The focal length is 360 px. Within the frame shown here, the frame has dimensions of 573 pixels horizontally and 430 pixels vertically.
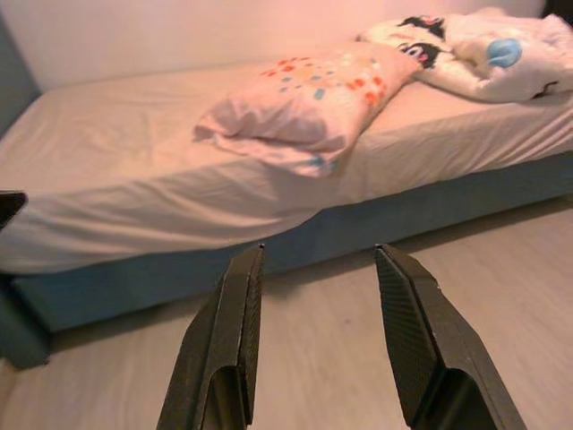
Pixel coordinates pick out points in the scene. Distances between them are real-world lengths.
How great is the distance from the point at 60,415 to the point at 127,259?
0.397m

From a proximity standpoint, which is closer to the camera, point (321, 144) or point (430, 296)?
point (430, 296)

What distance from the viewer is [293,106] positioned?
2.695ft

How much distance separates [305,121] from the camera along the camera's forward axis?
2.646ft

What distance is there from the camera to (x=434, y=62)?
1173 millimetres

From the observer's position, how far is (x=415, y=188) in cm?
102.4

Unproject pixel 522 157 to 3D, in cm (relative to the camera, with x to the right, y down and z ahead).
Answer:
(68.5, -15.6, 105.1)

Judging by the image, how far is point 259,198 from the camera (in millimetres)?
867

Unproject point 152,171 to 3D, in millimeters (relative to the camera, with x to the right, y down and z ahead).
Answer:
(-302, -87, 810)

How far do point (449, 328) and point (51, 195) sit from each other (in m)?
0.853

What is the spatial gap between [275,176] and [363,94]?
29.2cm

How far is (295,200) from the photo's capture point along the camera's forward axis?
35.25 inches

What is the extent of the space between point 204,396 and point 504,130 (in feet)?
3.727

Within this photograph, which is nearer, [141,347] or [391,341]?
[391,341]

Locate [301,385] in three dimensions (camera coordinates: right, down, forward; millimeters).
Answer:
(34, 428, 883)

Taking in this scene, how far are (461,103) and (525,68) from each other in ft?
0.537

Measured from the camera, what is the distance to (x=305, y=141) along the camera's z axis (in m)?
0.825

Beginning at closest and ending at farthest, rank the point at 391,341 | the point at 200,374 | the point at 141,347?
1. the point at 200,374
2. the point at 391,341
3. the point at 141,347

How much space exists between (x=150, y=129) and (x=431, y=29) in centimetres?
119.5

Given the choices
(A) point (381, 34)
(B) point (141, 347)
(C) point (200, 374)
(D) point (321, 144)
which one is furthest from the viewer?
(A) point (381, 34)

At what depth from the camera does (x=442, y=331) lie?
0.241 feet

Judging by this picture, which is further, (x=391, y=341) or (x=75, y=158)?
(x=75, y=158)

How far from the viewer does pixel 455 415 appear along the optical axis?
2.78 inches
